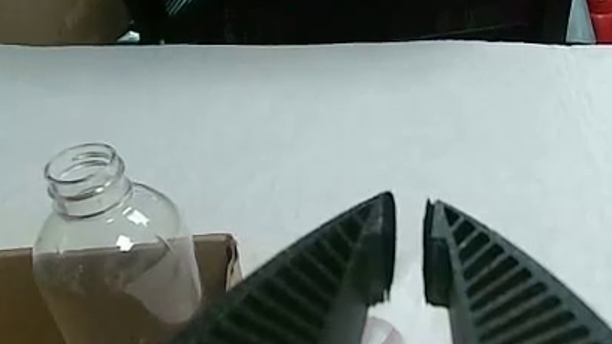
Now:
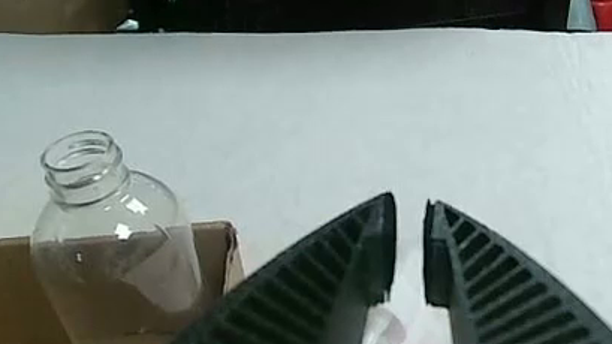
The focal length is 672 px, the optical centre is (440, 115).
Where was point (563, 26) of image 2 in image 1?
[562, 38]
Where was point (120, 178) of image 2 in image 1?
[122, 190]
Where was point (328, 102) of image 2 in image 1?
[328, 114]
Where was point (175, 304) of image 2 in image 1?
[176, 315]
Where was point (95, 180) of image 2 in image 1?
[97, 192]
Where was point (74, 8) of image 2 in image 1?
[75, 19]
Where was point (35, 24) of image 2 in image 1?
[35, 36]
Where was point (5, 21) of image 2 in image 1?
[6, 33]
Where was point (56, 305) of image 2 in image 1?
[57, 316]
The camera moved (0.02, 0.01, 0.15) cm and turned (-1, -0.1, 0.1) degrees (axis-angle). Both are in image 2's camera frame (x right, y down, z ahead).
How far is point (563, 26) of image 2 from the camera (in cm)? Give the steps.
In image 1: (562, 38)
Lens distortion: small
Without the rotation = (562, 38) rotated by (1, 0.1, -0.1) degrees = (563, 26)
Disparity in x = 563 - 563 = 0 px, too small to triangulate
Estimated depth ≈ 68.6 cm
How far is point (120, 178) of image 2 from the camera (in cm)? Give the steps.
In image 1: (122, 190)
Lens distortion: small
Without the rotation = (122, 190) rotated by (1, 0.1, -0.1) degrees = (124, 179)
Disparity in x = 124 - 120 = 4 px, too small to triangulate
Estimated depth ≈ 18.0 cm
